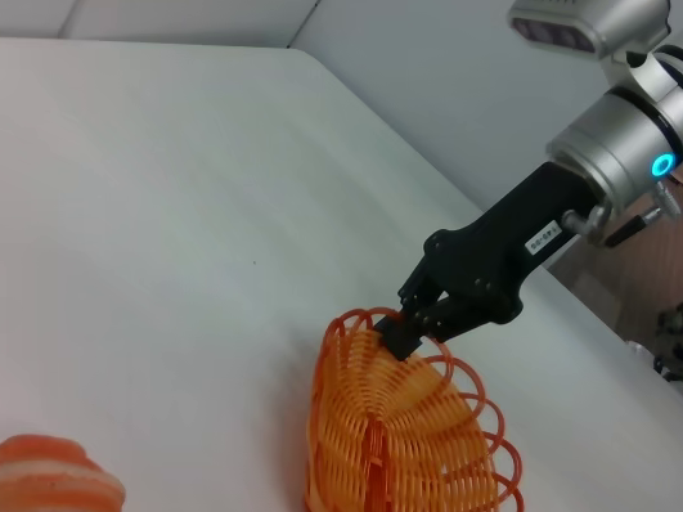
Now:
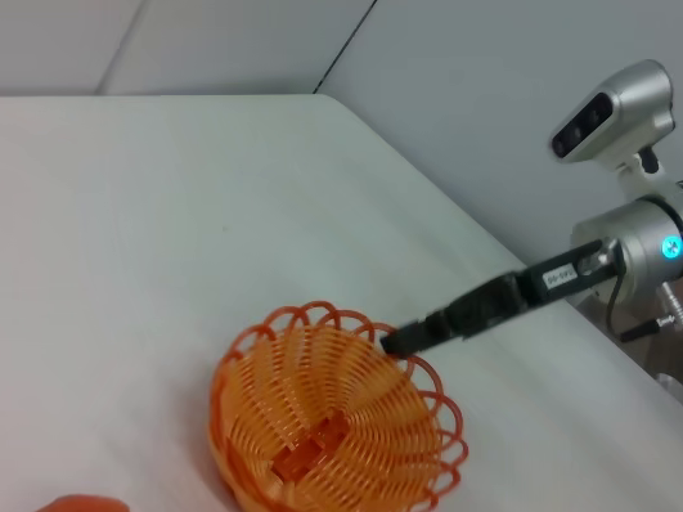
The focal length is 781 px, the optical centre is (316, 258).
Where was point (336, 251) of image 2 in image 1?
[307, 205]
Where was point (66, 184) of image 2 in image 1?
[26, 127]
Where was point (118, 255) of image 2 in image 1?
[81, 200]
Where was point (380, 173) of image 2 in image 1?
[354, 129]
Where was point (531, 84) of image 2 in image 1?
[508, 40]
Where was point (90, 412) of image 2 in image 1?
[48, 356]
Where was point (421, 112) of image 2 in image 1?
[397, 69]
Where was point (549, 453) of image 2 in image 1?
[518, 407]
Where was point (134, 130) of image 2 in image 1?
[99, 75]
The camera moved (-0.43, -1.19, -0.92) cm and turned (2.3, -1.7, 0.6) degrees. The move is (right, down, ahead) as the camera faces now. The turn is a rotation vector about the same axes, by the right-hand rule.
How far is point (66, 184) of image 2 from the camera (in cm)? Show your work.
Same point in image 1: (26, 127)
Lens distortion: small
Without the rotation = (26, 127) rotated by (-2.3, 1.7, -0.6) degrees = (53, 163)
Shift in y = 163 - 184 = -21 px
Pixels from centre = 163 - 258 = -95 px
Depth = (focal length * move down - pixels from centre * move ahead) / shift = (781 * (-1.19) - (-95) * (-0.92)) / (-21) = (-929.39 - 87.4) / (-21) = -1016.79 / (-21) = 48.4 cm
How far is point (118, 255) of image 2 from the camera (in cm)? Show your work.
Same point in image 1: (81, 200)
Lens distortion: small
Without the rotation = (81, 200) rotated by (-2.3, 1.7, -0.6) degrees = (106, 234)
Shift in y = 234 - 255 = -21 px
Pixels from centre = 234 - 258 = -24 px
Depth = (focal length * move down - pixels from centre * move ahead) / shift = (781 * (-1.19) - (-24) * (-0.92)) / (-21) = (-929.39 - 22.08) / (-21) = -951.47 / (-21) = 45.3 cm
